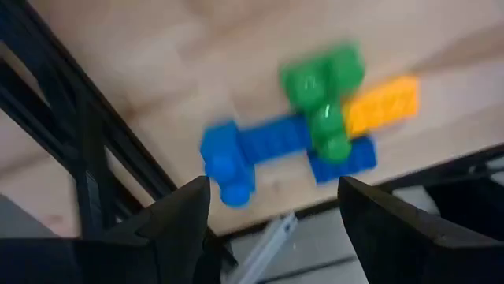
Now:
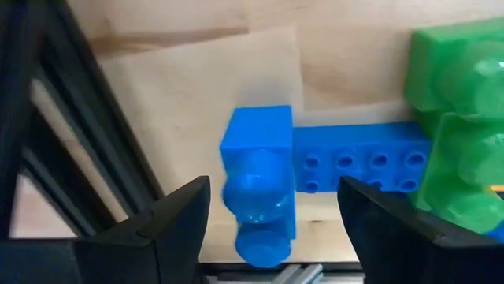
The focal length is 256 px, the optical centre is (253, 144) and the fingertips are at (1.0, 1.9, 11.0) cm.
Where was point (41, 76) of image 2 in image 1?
[106, 142]
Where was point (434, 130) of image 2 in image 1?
[304, 115]
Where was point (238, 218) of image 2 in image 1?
[218, 183]
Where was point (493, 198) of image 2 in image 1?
[340, 139]
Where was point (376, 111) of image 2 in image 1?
[279, 111]
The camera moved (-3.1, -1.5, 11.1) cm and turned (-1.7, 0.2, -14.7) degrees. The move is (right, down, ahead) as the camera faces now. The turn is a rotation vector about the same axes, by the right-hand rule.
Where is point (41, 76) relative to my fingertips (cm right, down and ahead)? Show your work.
In image 1: (106, 142)
Lens distortion: small
With the camera's turn undone = (106, 142) rotated by (1.7, -0.2, 14.7) degrees = (111, 97)
Shift in x = 111 - 41 = 70 px
Pixels from centre = 111 - 253 = -142 px
Depth = (focal length × move right - pixels from centre × move ahead) / shift = (256 × (-3.1) - (-142) × 11.1) / 70 = (-793.6 - (-1576.2)) / 70 = 782.6 / 70 = 11.2 cm
Right of the camera = (x - centre x) × depth / focal length = (41 - 253) × 11.2 / 256 = -9.3 cm
Down from the camera = (y - centre y) × depth / focal length = (76 - 144) × 11.2 / 256 = -3.0 cm
From the fingertips = (right, down, depth) - fingertips = (-9.3, -3.0, 11.2) - (1.0, 1.9, 11.0) = (-10.3, -4.9, 0.2) cm
Between the fingers? no
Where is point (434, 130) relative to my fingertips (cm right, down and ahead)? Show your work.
In image 1: (304, 115)
Lens distortion: small
With the camera's turn undone = (304, 115) rotated by (1.7, -0.2, 14.7) degrees = (310, 121)
Shift in x = 310 - 434 = -124 px
Pixels from centre = 310 - 253 = 57 px
Depth = (focal length × move right - pixels from centre × move ahead) / shift = (256 × (-3.1) - 57 × 11.1) / (-124) = (-793.6 - 632.7) / (-124) = -1426.3 / (-124) = 11.5 cm
Right of the camera = (x - centre x) × depth / focal length = (434 - 253) × 11.5 / 256 = 8.1 cm
Down from the camera = (y - centre y) × depth / focal length = (130 - 144) × 11.5 / 256 = -0.6 cm
From the fingertips = (right, down, depth) - fingertips = (8.1, -0.6, 11.5) - (1.0, 1.9, 11.0) = (7.1, -2.5, 0.5) cm
Between the fingers? no
